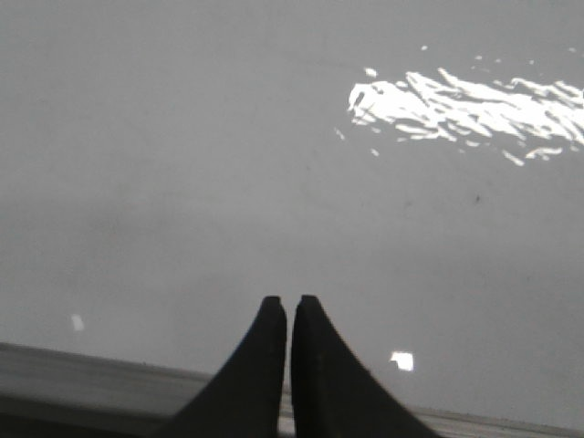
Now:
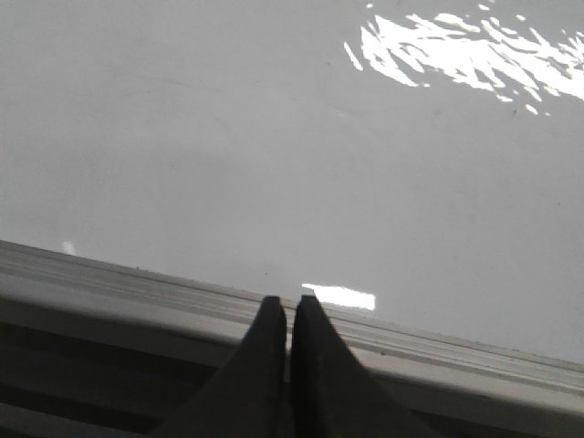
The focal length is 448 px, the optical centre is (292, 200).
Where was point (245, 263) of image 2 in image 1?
hidden
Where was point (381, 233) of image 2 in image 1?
[368, 315]
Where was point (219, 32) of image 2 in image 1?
[214, 144]
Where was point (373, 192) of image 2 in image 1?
[358, 278]
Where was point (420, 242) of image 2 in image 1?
[404, 322]
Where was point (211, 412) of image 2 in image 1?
on the gripper
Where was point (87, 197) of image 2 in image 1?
[99, 299]
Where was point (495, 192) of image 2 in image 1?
[469, 271]
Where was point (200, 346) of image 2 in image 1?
out of view
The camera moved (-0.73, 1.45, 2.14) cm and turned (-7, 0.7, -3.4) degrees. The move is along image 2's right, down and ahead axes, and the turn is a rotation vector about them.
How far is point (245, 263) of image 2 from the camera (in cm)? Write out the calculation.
Same point in image 1: hidden, so can't triangulate
Estimated depth ≈ 17.5 cm
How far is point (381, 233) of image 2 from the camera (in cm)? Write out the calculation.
Same point in image 1: (368, 315)
Lens distortion: small
Corrected for the turn = (368, 315) rotated by (7, -0.7, 3.4) degrees = (355, 262)
Parallax in y = 262 − 233 = 29 px
Pixels from centre = 262 − 200 = 62 px
Depth = (focal length × move down − pixels from centre × move ahead) / parallax = (448 × 1.45 − 62 × 2.14) / 29 = (649.6 − 132.68) / 29 = 516.92 / 29 = 17.8 cm
